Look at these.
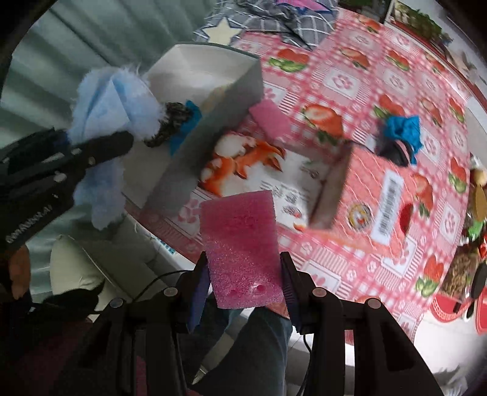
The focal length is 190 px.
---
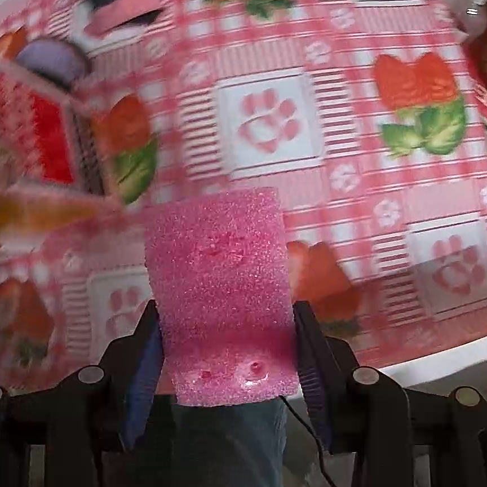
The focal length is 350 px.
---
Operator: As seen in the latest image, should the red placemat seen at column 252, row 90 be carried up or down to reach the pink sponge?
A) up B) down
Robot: B
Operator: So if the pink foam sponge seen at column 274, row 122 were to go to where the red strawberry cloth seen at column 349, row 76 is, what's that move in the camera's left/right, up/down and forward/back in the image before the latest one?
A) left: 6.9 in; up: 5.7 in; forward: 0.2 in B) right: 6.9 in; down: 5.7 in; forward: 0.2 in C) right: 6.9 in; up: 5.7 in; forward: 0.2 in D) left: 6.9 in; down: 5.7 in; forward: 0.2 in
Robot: C
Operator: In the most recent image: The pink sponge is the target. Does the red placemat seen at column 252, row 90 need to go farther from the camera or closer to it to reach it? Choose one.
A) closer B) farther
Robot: A
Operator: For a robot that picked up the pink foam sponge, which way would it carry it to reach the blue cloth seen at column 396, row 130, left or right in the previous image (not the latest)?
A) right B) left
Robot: A
